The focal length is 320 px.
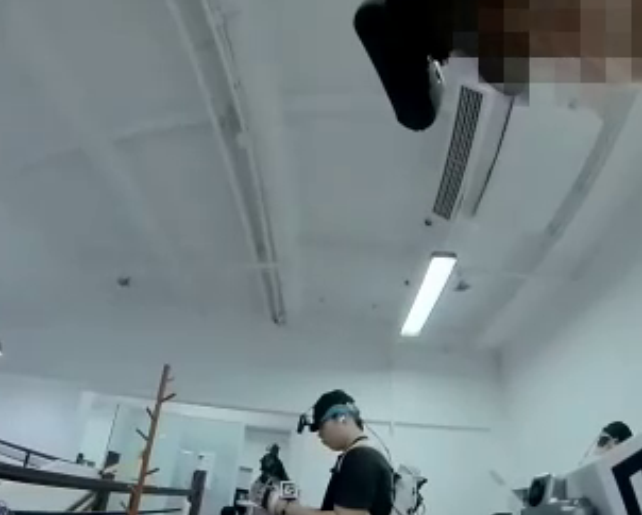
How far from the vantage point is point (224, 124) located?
2.417 meters

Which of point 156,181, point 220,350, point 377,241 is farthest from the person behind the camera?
point 220,350

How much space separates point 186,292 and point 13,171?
2.627 meters

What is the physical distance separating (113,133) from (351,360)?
12.305 ft

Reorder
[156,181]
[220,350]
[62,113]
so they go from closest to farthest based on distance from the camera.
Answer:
[62,113], [156,181], [220,350]

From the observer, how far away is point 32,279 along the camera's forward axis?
11.933 feet

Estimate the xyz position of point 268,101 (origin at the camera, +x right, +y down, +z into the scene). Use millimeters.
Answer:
(-312, -1125, 2339)

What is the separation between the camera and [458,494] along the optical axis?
11.042ft

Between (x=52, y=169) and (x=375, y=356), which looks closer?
(x=52, y=169)

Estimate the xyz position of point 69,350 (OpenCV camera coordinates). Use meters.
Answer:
(-3.923, 1.267, 3.891)

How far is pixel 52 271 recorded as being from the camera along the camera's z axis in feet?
11.927

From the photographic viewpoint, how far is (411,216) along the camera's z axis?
10.471 feet

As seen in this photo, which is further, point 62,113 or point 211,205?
point 211,205

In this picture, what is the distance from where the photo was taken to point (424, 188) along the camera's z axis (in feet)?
9.685

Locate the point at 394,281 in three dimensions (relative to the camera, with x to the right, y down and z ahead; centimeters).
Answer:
(85.2, 26.3, 393.4)

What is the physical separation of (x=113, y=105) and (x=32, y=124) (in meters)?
0.852

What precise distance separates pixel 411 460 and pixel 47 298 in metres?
5.943

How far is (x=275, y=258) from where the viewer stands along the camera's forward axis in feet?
11.262

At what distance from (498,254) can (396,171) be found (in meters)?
1.421

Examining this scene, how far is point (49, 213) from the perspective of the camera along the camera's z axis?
2.961 meters

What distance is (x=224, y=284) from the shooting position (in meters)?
4.062

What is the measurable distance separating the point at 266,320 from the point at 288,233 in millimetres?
1751

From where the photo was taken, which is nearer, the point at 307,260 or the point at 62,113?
the point at 62,113
